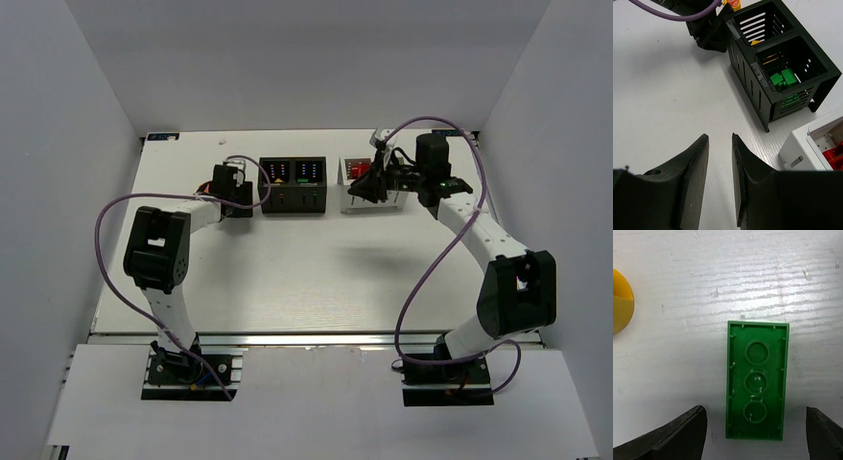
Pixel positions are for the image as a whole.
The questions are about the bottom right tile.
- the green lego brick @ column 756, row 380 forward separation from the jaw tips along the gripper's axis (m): 0.01
